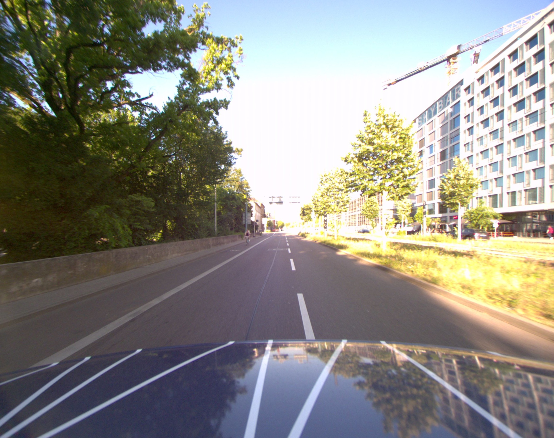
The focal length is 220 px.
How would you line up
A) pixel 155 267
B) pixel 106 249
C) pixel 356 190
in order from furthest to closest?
1. pixel 356 190
2. pixel 155 267
3. pixel 106 249

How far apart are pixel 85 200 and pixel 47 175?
52.4 inches

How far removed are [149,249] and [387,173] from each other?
11322 millimetres

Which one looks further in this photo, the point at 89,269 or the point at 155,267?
the point at 155,267

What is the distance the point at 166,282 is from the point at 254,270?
3216 mm

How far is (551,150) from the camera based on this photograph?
3224 centimetres

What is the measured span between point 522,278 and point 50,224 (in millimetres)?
13017

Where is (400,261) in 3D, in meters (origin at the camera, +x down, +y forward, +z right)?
(1.57, 8.15, 4.55)

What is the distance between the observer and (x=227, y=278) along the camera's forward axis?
7.53 metres

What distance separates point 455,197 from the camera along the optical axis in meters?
20.4

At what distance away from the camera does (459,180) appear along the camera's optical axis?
20.8 meters

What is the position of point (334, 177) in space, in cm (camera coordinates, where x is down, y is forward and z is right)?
(-388, 2111, 537)

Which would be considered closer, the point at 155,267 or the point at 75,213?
the point at 75,213

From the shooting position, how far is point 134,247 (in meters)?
9.51

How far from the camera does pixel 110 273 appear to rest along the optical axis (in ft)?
22.6

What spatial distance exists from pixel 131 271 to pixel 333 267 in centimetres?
778

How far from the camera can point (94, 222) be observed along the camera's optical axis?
7.20 m

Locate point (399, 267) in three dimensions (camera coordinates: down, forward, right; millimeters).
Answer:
(1650, 7498, 4169)

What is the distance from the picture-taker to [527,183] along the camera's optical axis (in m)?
34.6

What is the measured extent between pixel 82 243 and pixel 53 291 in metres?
2.38

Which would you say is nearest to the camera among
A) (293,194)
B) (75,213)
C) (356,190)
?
(75,213)

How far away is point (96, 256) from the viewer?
6.69 meters

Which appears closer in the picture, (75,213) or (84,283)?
(84,283)
